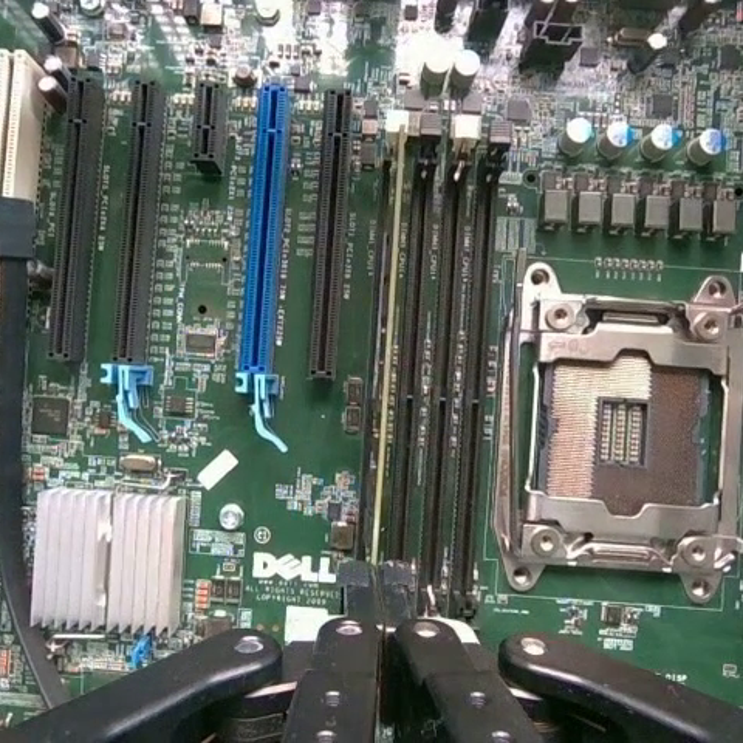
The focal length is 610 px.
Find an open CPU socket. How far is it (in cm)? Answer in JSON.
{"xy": [623, 427], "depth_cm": 19.1}
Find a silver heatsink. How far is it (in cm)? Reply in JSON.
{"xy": [107, 558], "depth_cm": 18.8}
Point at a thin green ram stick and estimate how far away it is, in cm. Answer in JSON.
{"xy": [384, 355], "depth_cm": 19.2}
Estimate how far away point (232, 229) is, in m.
0.197
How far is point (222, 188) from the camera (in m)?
0.198
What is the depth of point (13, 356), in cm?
18.6
